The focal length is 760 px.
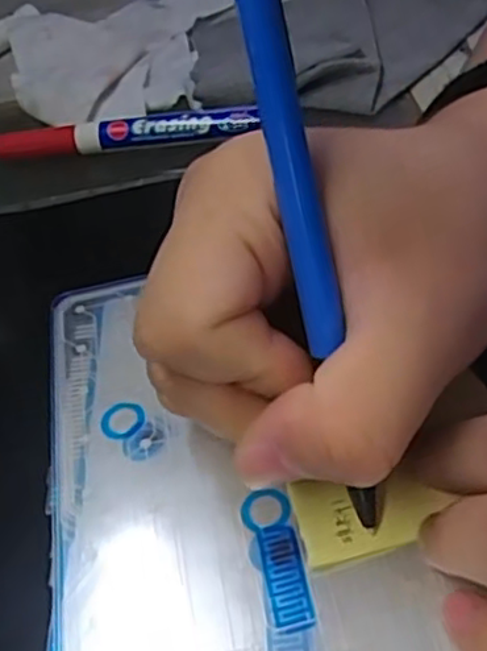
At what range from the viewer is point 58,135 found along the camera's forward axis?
37.6 cm

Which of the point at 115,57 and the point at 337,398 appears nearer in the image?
the point at 337,398

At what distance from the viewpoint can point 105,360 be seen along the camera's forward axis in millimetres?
235

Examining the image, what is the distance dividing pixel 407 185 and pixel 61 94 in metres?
0.274

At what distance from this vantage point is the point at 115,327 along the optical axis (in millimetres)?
244

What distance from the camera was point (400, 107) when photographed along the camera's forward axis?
1.251 ft

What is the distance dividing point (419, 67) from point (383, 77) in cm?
3.0

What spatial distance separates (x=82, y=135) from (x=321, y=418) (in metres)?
0.264

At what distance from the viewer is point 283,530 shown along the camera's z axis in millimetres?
190

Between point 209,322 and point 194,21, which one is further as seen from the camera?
point 194,21

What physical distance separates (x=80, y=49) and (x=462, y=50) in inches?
8.66

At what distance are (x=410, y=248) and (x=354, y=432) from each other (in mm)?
41

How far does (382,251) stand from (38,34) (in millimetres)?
352

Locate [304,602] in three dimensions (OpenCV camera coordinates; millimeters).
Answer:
(14, 62, 179)

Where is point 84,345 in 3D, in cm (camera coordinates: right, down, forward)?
(-4.8, 0.5, 23.9)

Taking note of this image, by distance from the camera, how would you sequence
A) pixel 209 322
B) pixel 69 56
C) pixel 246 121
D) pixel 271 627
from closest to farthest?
pixel 209 322 < pixel 271 627 < pixel 246 121 < pixel 69 56

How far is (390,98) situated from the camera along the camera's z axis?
0.379 meters

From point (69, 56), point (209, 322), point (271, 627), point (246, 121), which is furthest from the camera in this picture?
point (69, 56)

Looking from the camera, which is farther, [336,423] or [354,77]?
[354,77]

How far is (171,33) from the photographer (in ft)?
1.492

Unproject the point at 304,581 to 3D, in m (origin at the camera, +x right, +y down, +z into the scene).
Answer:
(0.015, 0.058, 0.182)

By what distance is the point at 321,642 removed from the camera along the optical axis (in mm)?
173

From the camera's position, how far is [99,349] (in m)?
0.238
